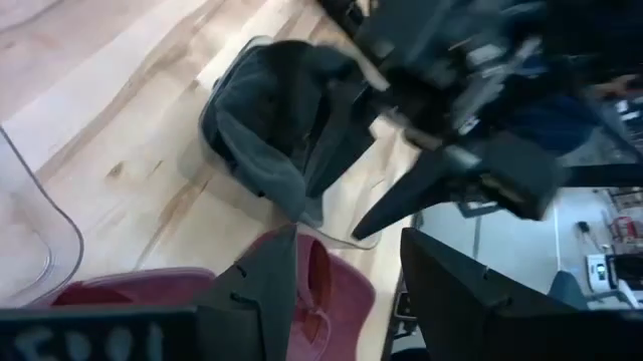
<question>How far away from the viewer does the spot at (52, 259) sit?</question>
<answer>About 29.3 centimetres.</answer>
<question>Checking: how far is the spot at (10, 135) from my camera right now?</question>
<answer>The spot at (10, 135) sits about 29.7 centimetres away.</answer>
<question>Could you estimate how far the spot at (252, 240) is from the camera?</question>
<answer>Estimated at 42.5 centimetres.</answer>
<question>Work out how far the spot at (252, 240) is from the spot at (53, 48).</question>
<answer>30.0 centimetres or so.</answer>
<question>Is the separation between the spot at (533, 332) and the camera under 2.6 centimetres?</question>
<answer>no</answer>
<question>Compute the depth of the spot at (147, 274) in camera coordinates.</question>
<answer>I'd say 27.8 centimetres.</answer>
